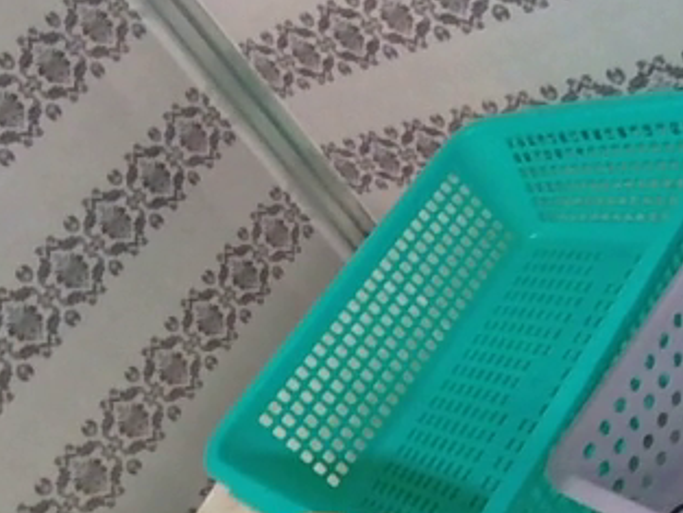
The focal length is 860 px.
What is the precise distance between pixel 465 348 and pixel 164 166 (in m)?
0.339

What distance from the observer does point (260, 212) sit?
878mm

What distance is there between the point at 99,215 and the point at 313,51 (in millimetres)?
242

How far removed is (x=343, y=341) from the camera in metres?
0.635

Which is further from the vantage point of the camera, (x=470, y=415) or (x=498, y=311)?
(x=498, y=311)

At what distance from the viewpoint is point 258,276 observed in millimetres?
872

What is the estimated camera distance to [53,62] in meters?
0.746

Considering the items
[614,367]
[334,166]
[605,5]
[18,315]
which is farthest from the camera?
[334,166]

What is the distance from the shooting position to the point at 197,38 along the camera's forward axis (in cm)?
81.4

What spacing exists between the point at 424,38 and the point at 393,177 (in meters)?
0.189

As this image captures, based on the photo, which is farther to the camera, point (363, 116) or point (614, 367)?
point (363, 116)

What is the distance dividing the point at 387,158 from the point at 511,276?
0.209 metres

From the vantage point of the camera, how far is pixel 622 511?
379mm

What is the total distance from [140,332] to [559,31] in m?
0.446

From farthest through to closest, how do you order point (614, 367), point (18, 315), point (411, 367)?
point (18, 315)
point (411, 367)
point (614, 367)

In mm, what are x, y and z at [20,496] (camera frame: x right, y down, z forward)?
(-263, 197, 708)

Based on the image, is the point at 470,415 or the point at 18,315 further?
the point at 18,315

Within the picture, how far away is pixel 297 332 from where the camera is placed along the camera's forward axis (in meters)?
0.620

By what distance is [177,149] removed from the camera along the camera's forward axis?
820 millimetres

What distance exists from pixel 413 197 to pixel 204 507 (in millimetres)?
318

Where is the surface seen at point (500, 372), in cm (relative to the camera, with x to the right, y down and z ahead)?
(11.4, 8.3, 61.7)

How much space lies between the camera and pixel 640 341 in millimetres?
437

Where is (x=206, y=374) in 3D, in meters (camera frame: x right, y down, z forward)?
(-0.129, 0.113, 0.829)
